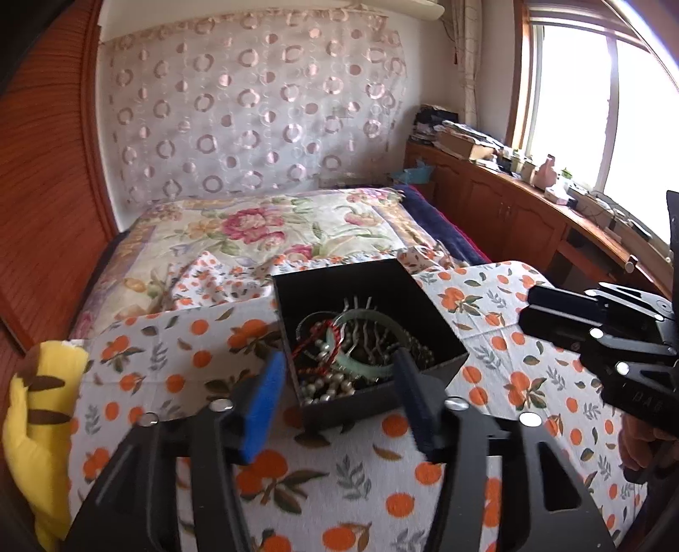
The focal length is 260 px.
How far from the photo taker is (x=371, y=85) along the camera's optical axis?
152.4 cm

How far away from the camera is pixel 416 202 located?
1231 millimetres

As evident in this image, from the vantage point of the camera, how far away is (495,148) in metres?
1.356

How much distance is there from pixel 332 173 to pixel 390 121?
656 mm

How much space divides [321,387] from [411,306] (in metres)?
0.112

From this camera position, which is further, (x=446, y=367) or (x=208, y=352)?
(x=208, y=352)

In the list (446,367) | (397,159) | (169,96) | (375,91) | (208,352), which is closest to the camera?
(446,367)

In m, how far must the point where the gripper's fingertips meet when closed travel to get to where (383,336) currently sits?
0.114

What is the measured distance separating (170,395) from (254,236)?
81.3cm

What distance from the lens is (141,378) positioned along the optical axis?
19.0 cm

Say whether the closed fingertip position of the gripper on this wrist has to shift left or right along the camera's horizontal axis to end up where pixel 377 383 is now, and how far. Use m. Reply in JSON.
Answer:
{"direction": "right", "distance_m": 0.029}

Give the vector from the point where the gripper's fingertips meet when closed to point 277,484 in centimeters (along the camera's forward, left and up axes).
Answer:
(1.2, 4.3, -10.3)

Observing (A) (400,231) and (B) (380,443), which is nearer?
(B) (380,443)

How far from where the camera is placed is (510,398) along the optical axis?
0.196m

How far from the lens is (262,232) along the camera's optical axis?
3.093ft

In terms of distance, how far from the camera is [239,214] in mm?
1063

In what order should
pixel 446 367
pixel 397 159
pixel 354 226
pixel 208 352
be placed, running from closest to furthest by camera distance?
pixel 446 367, pixel 208 352, pixel 354 226, pixel 397 159

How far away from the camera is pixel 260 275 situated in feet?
2.334

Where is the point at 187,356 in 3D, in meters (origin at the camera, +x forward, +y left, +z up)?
(0.218, 0.148, -0.066)

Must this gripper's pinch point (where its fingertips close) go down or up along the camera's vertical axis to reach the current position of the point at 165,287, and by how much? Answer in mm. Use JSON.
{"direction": "up", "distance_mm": 40}

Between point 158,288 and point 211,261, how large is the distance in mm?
190

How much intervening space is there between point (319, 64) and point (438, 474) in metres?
2.114

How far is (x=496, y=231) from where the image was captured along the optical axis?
4.318 ft

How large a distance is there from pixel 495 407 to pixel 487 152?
177.3cm

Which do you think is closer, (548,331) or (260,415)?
(260,415)

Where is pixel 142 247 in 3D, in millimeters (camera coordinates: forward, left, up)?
(760, 731, 155)

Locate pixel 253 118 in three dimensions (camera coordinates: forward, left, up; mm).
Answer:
(1485, 601, 1204)
